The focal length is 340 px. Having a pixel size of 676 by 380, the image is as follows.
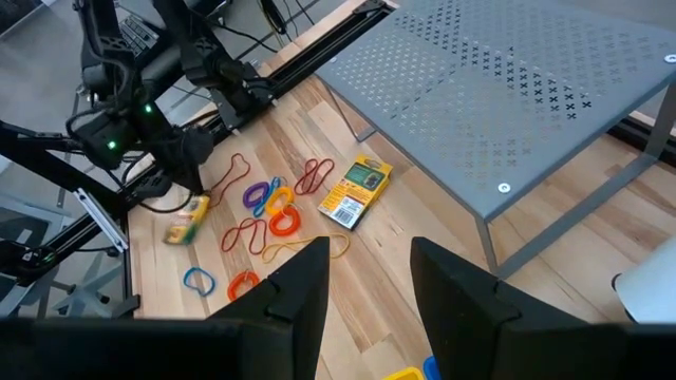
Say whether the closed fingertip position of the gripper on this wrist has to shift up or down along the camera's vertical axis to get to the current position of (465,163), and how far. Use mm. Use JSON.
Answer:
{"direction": "up", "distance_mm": 44}

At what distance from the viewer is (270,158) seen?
2.164 feet

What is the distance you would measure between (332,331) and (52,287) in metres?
1.977

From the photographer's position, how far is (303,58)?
78.0 centimetres

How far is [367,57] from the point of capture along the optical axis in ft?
1.468

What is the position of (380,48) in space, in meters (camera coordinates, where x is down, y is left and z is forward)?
(-0.186, -0.055, 0.444)

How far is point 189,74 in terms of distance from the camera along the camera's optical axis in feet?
2.121

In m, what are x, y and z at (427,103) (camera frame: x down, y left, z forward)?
(-0.092, -0.093, 0.358)

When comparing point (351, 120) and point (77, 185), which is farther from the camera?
point (77, 185)

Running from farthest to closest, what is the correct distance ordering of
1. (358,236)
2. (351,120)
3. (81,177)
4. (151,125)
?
(81,177)
(351,120)
(151,125)
(358,236)

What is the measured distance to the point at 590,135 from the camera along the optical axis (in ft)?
0.881

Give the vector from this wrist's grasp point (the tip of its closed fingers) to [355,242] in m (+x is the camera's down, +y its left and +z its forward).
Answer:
(0.053, -0.013, 0.376)

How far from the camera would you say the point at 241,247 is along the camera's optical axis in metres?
0.568

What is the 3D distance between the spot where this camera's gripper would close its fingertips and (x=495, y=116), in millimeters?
260

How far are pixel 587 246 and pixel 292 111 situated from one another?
0.554 m

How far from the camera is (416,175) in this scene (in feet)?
1.649

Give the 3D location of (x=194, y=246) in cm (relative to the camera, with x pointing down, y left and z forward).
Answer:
(9.8, 25.8, 61.3)

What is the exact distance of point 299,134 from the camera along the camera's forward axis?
66.3cm

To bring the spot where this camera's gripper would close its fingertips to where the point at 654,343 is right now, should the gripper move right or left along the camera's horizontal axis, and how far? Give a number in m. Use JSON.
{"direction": "right", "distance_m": 0.021}

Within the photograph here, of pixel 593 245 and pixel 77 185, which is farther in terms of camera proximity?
pixel 77 185

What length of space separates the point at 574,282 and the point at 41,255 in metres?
1.004

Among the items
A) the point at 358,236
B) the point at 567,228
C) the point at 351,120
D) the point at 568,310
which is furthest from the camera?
the point at 351,120

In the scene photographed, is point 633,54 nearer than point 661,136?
Yes

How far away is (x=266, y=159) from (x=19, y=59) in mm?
4544

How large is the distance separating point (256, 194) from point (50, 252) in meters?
0.550

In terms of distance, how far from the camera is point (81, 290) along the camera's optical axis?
5.715 feet

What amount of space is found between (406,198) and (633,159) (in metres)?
0.267
